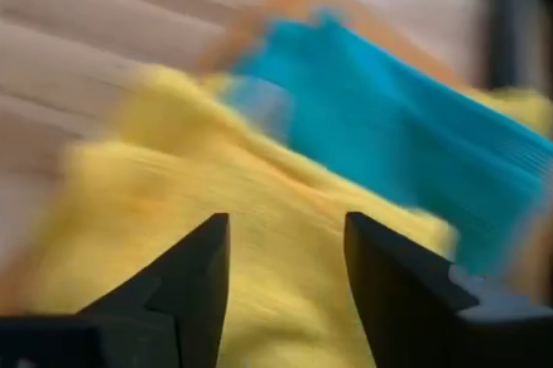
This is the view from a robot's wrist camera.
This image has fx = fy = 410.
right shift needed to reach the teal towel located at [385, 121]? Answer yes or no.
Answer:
yes
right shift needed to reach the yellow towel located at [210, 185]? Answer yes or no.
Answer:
no
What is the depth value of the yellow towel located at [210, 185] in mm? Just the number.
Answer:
166
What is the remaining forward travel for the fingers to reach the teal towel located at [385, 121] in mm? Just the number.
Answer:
101
